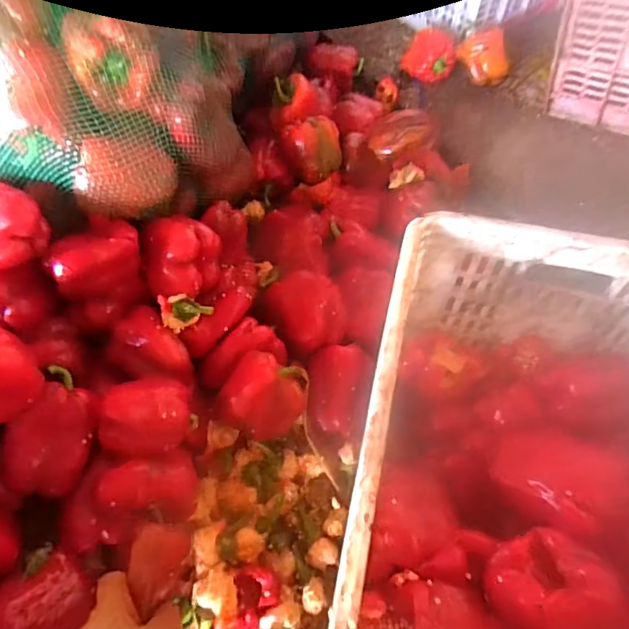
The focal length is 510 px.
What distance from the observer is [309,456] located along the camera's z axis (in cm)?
64.1

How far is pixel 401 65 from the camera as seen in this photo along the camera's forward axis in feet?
3.34

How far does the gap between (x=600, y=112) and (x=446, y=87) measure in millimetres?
292

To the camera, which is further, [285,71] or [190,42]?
[285,71]

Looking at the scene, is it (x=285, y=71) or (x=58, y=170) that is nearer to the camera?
(x=58, y=170)

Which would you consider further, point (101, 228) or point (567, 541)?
point (101, 228)

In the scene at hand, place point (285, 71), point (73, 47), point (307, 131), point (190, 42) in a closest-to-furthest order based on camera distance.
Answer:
point (73, 47) → point (190, 42) → point (307, 131) → point (285, 71)

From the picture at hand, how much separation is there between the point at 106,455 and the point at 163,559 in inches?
5.59

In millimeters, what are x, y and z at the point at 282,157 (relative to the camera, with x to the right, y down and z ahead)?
(-55, -270, 877)

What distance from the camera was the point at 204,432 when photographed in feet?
2.06

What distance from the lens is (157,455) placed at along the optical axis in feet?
1.77

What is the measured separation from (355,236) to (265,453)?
34.0 cm

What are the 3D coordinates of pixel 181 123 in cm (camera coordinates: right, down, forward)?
(-16.1, -23.2, 61.7)

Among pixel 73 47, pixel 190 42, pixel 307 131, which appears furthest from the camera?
pixel 307 131

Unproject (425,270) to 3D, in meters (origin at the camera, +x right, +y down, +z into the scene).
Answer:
(0.127, -0.050, 0.580)

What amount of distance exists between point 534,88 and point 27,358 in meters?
1.02

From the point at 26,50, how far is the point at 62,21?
0.05 m

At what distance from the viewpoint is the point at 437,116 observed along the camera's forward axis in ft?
3.21

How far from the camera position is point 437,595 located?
0.47 m

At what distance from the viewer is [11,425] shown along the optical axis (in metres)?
0.54

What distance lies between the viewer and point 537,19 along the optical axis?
3.746ft

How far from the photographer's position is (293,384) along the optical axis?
61.9cm

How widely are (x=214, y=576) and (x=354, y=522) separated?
250 millimetres
